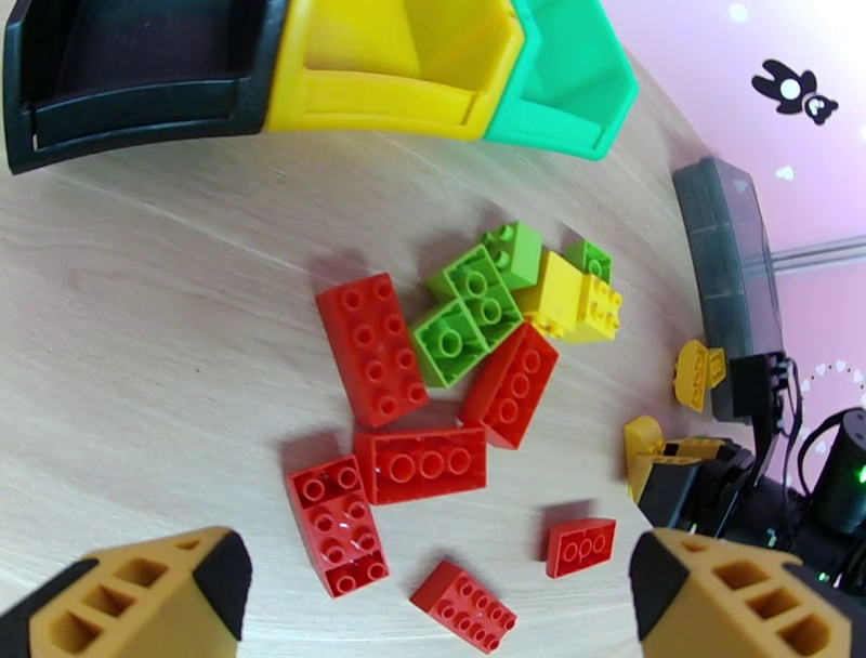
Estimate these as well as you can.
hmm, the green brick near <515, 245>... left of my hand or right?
Right, I think.
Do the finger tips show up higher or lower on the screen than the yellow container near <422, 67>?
The finger tips are lower in the frame.
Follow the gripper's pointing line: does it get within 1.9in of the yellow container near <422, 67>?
no
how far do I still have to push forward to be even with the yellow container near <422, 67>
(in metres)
It's 0.226m.
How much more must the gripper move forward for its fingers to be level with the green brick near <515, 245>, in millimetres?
175mm more.
